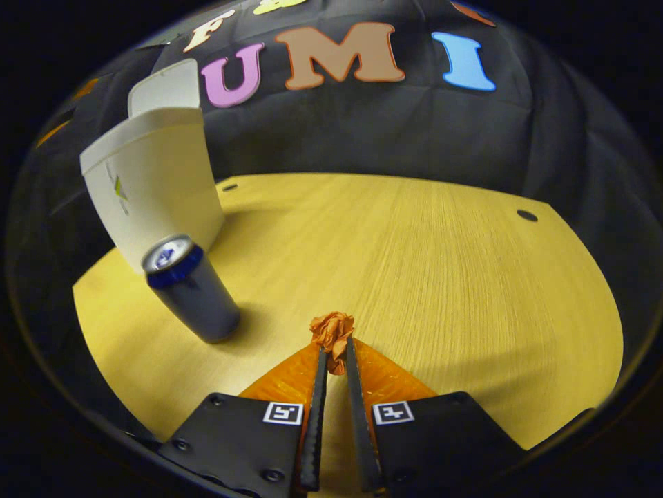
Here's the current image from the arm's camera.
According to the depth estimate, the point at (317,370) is 10 centimeters from the camera.
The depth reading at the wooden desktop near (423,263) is 27 centimeters.
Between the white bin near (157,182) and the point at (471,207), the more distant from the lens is the point at (471,207).
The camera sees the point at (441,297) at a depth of 22 centimeters.
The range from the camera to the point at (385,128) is 55 centimeters.
